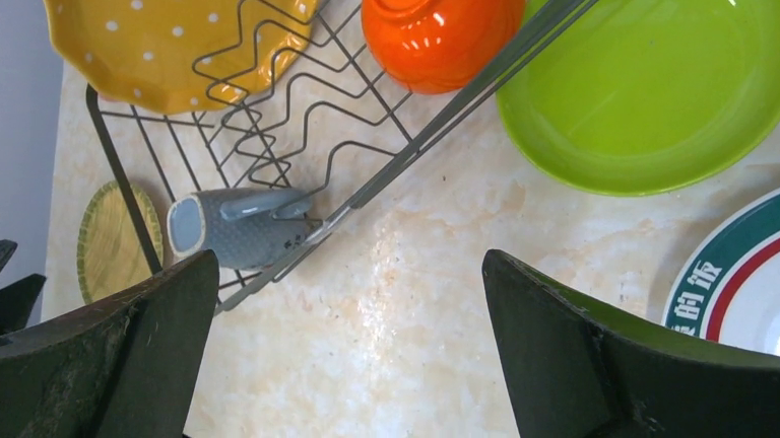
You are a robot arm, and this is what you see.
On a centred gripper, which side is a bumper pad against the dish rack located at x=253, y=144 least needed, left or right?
Right
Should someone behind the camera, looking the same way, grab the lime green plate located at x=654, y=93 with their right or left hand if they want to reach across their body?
Left
